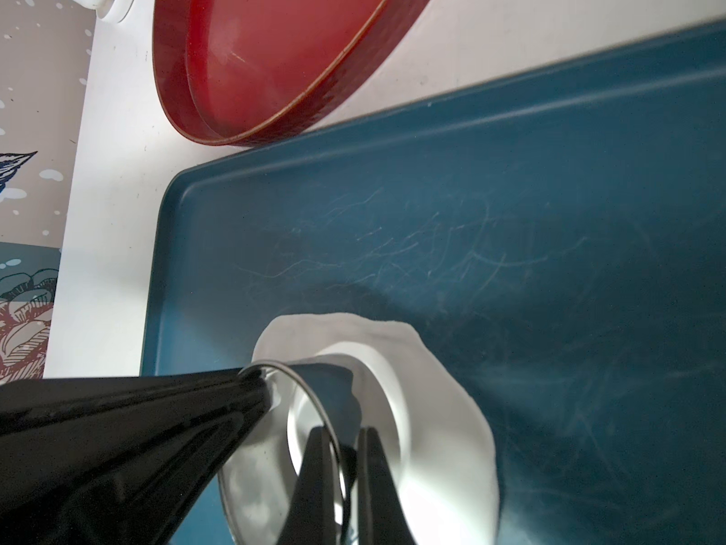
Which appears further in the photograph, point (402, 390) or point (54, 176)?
point (54, 176)

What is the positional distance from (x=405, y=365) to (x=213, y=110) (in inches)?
9.41

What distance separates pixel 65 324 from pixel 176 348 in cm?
33.5

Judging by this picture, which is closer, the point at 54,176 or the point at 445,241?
the point at 445,241

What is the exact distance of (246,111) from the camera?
0.22 m

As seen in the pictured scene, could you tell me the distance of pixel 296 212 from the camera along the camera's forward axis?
0.586 feet

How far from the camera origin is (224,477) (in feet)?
0.43

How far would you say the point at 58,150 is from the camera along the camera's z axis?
51.2 centimetres

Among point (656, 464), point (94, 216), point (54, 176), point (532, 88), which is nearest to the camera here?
point (656, 464)

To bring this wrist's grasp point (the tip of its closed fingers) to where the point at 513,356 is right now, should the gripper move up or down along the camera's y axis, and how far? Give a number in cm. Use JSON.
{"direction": "up", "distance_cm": 2.1}

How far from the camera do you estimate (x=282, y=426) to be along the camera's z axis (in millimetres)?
145

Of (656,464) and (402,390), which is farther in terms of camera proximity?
(402,390)

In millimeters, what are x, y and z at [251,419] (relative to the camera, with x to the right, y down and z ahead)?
(-48, 59, 131)

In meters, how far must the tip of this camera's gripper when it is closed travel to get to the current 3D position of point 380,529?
0.03

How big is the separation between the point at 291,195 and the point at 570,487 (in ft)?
0.57

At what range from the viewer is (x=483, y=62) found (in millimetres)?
129

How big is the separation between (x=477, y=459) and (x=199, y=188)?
25.3 cm

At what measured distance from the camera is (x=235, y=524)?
0.12 meters

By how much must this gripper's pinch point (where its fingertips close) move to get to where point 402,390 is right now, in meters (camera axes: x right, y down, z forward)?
(0.017, -0.003, 0.035)

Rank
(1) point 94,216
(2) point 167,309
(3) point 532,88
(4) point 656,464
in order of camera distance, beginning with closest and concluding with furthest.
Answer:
1. (4) point 656,464
2. (3) point 532,88
3. (2) point 167,309
4. (1) point 94,216

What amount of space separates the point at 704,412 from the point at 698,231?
0.05 meters

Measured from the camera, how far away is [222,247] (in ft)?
0.72

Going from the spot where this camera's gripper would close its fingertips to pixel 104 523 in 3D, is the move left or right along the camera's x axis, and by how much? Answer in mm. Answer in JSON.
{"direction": "left", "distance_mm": 83}

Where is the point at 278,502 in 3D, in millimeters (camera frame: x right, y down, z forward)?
(-36, 92, 132)

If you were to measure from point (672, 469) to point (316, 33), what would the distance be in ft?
0.78

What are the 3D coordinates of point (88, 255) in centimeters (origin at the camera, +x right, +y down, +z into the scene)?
(-36.4, -2.2, 40.0)

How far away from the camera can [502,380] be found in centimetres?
11.3
